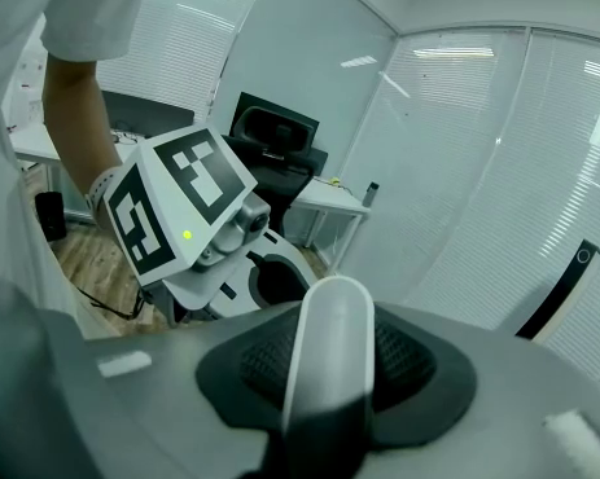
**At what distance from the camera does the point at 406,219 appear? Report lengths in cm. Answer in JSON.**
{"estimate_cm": 118}

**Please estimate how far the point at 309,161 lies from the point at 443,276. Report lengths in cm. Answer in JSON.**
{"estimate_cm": 100}

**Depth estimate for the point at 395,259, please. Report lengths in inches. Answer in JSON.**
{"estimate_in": 50}

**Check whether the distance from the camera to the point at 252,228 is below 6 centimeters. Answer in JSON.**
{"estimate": false}

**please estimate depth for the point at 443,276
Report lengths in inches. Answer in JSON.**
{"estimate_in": 38}

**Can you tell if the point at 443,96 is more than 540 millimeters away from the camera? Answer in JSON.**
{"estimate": true}

